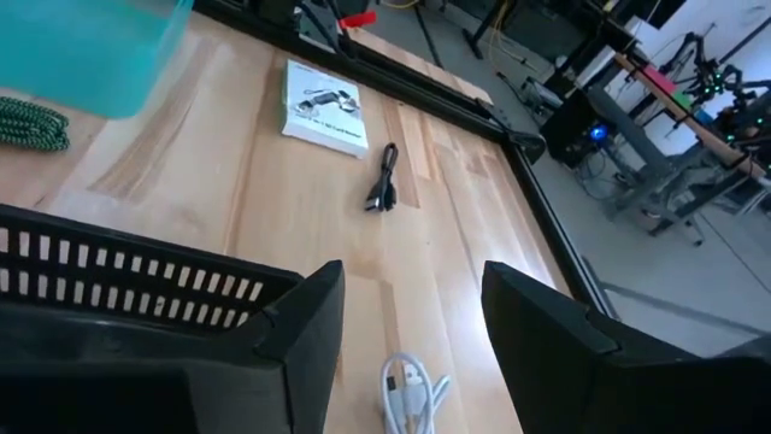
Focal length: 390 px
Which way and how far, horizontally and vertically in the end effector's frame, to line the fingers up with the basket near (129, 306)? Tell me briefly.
Move 137 millimeters left and 55 millimeters down.
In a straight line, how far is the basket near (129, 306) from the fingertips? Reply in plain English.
Straight-line range from the fingertips to the basket near (129, 306): 162 millimeters.
